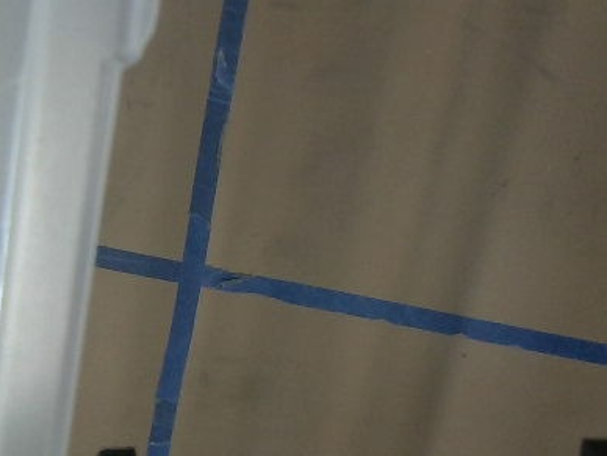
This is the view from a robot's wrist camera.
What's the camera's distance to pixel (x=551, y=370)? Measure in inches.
Roughly 13 inches.
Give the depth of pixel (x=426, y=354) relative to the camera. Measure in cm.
Roughly 33 centimetres.
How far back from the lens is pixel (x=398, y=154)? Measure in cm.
Roughly 30 centimetres.
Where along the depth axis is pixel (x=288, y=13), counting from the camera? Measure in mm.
Roughly 289 millimetres.
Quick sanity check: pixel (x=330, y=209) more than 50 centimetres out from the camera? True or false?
False.
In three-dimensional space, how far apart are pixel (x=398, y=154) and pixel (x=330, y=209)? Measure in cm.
Roughly 4 centimetres.
